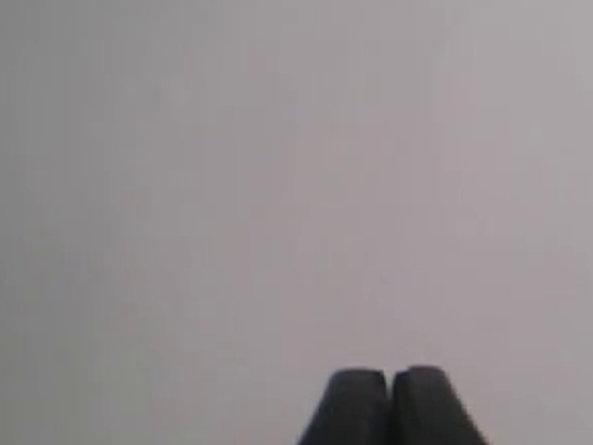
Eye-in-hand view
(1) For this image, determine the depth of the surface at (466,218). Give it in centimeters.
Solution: 71.3
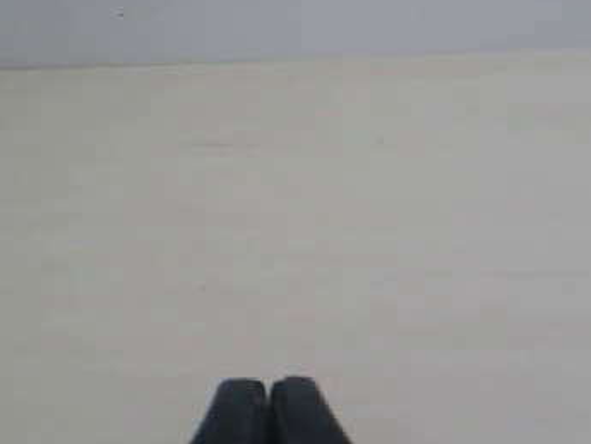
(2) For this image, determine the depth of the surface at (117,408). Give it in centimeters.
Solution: 37.2
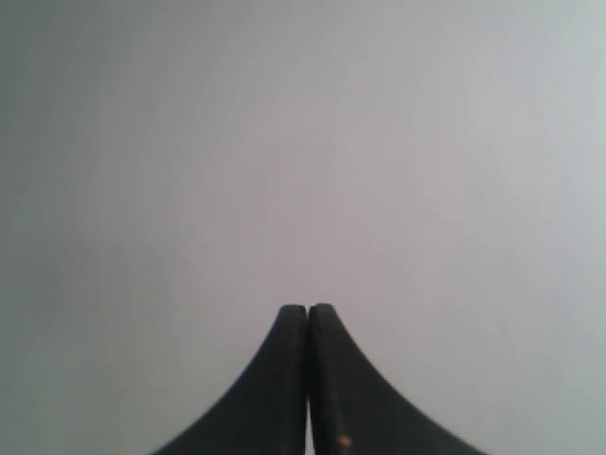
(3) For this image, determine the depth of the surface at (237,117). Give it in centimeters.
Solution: 71.9
